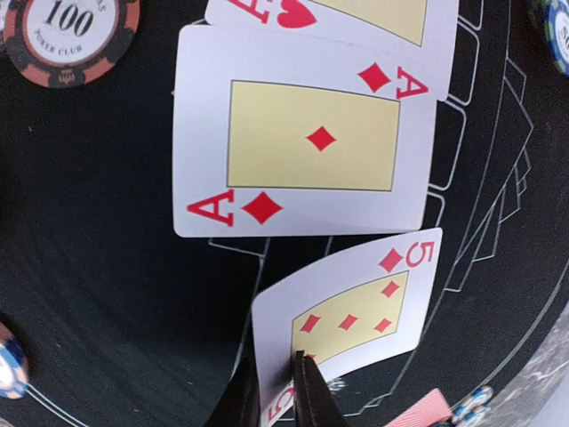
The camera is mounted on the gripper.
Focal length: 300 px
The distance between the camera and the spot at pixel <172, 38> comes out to 0.073 meters.
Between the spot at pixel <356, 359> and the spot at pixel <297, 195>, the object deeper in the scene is the spot at pixel <356, 359>.
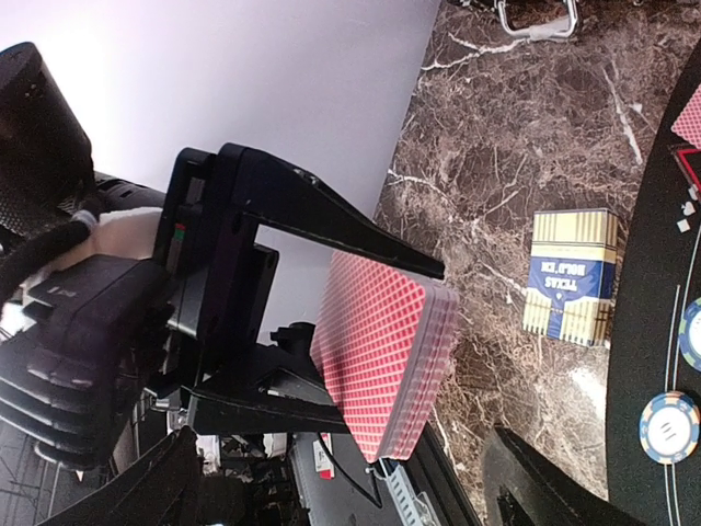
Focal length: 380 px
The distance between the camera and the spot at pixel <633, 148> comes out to 0.193 meters.
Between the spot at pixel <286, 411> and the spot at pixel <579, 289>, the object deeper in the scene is the spot at pixel <579, 289>.
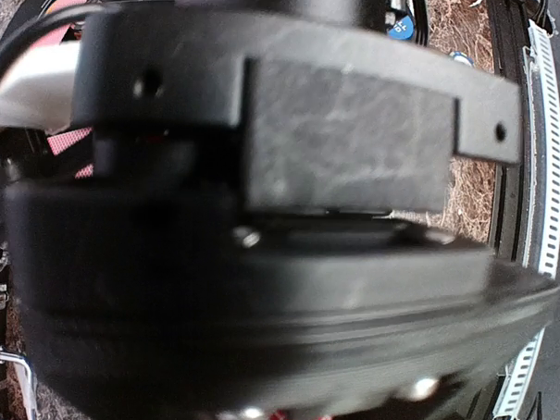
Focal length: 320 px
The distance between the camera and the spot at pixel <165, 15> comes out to 0.026 meters.
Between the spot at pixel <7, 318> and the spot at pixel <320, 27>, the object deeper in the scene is the spot at pixel <7, 318>.
